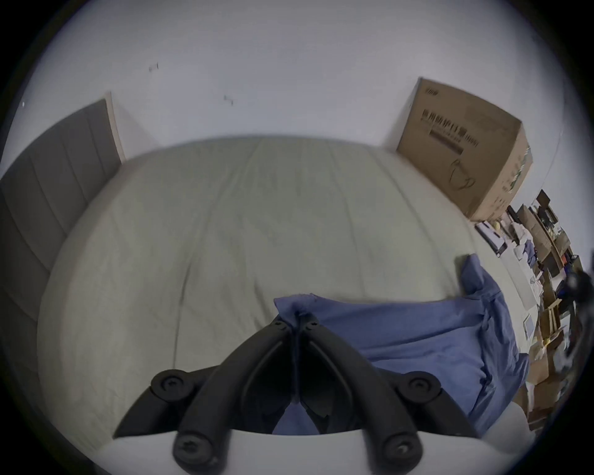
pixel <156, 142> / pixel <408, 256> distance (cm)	105.4
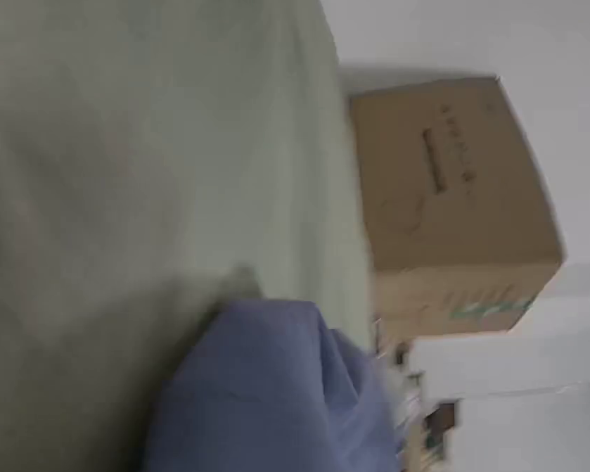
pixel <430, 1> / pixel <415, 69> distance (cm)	23.1
